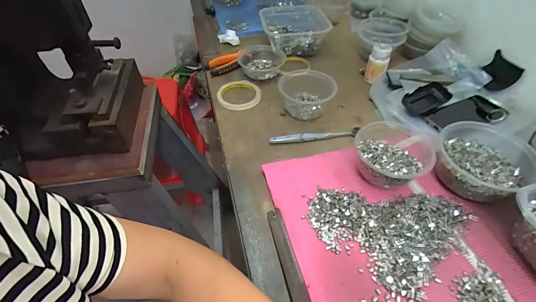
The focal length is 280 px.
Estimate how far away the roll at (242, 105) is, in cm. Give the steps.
Opposite edges: (216, 95), (261, 95)
Physical size ≈ 10.2 cm
Apparent size = 261 - 216 = 45 px
Depth = focal length × physical size / apparent size = 280 × 10.2 / 45 = 63.5 cm
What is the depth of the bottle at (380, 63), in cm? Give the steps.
Opposite edges: (385, 43), (370, 84)
Physical size ≈ 10.0 cm
Apparent size = √((385 - 370)² + (84 - 43)²) = 44 px
Depth = focal length × physical size / apparent size = 280 × 10.0 / 44 = 63.6 cm
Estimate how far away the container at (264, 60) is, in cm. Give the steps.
Opposite edges: (236, 59), (286, 59)
Physical size ≈ 12.6 cm
Apparent size = 286 - 236 = 50 px
Depth = focal length × physical size / apparent size = 280 × 12.6 / 50 = 70.6 cm
